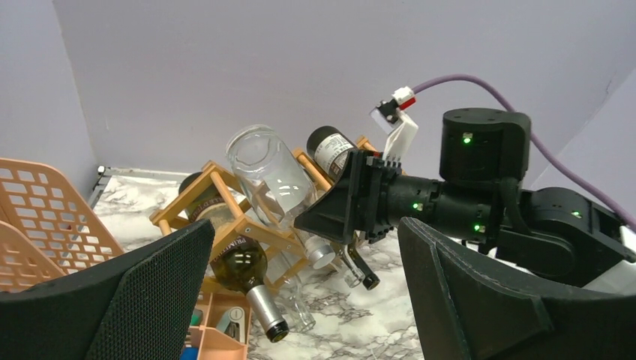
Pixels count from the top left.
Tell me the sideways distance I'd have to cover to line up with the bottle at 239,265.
10.0 centimeters to the left to line up with the bottle at 239,265.
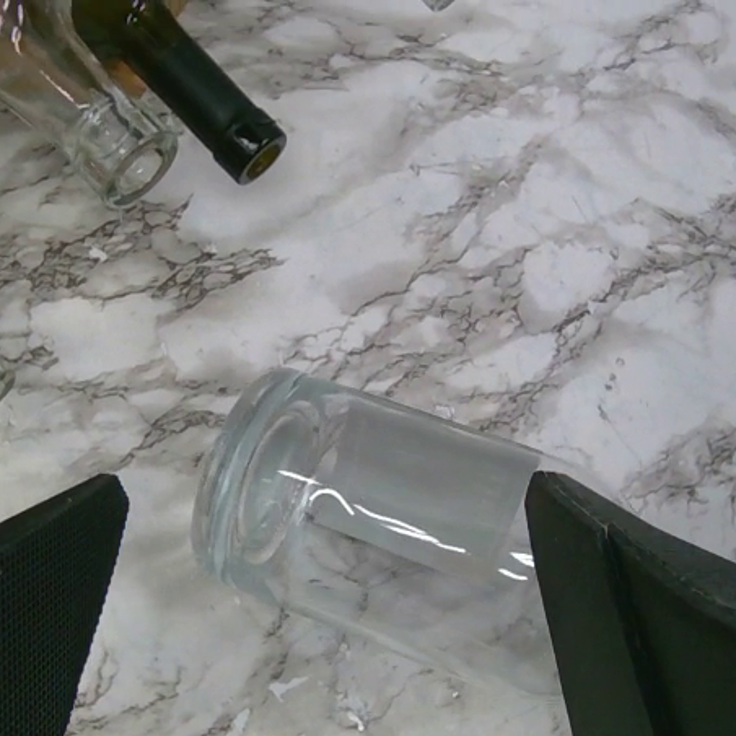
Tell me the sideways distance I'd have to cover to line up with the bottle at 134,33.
8.3 centimeters to the left to line up with the bottle at 134,33.
